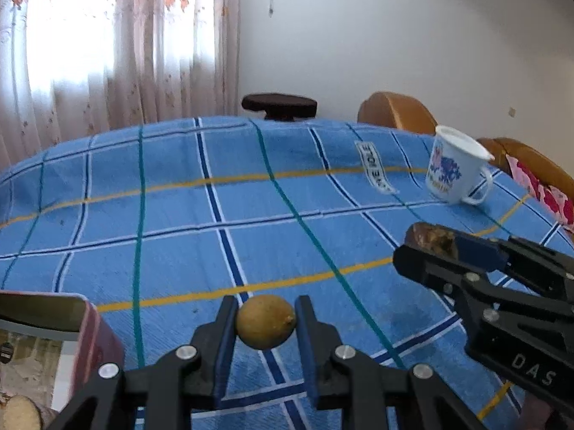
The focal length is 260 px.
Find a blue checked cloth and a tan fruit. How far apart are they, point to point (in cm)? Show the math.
Blue checked cloth: pixel (150, 221), depth ~ 24.0 cm
Tan fruit: pixel (265, 320), depth ~ 10.1 cm
Offset in the image plane ~ 12.6 cm
Depth offset = 24.0 - 10.1 = 13.9 cm
Total distance = sqrt(offset in the image plane**2 + depth offset**2) = sqrt(12.6**2 + 13.9**2) = 18.8 cm
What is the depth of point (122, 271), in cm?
18.8
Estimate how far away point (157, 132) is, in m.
0.298
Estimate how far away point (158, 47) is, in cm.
108.2
